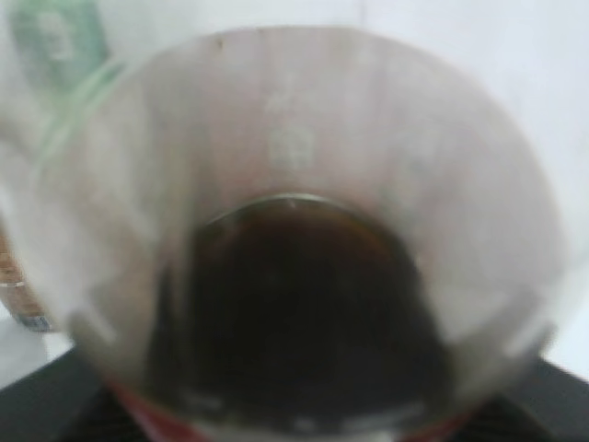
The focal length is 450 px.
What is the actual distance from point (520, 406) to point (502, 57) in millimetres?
379

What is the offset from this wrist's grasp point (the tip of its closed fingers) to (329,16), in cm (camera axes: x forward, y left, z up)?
(29.6, -3.1, 19.8)

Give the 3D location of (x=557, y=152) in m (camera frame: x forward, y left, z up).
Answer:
(0.402, -0.230, 0.046)

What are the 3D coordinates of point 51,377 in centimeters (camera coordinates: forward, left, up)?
(7.1, 3.8, -2.7)

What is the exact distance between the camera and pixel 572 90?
37.9 cm

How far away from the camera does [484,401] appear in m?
0.07

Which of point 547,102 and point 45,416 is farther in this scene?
point 547,102

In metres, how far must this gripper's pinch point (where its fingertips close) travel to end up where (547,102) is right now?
0.36

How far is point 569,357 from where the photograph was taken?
0.961ft

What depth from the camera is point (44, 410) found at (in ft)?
0.20

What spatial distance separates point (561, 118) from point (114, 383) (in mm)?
424

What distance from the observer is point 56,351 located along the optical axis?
282 mm

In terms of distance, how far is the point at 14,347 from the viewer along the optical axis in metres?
0.28

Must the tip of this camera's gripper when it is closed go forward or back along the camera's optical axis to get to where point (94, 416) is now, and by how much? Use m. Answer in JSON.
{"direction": "back", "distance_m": 0.061}

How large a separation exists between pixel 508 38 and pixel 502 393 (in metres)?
0.37

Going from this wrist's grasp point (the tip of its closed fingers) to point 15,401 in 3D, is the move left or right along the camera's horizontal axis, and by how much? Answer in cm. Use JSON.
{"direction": "left", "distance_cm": 3.8}

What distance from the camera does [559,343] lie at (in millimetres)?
297

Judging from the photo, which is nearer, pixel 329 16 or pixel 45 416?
pixel 45 416

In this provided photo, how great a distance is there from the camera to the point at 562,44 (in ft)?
1.18

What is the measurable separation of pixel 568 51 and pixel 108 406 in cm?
41.2

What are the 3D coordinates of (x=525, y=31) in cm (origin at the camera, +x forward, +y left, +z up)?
(36.3, -18.2, 13.7)

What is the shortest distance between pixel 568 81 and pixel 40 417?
0.43 m

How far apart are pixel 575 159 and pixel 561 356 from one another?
0.19 m

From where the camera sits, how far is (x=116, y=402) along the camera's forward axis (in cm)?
6.6
